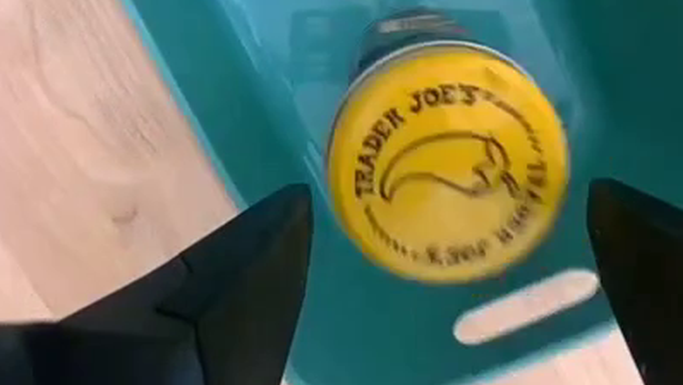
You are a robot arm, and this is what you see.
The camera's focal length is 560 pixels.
[request] Determine the physical width of the yellow-lidded jar. In inches, please.
[reply] That'd be about 2 inches.
[request] Give me the range from the camera to the yellow-lidded jar. In inches, please.
[reply] 4 inches or so.
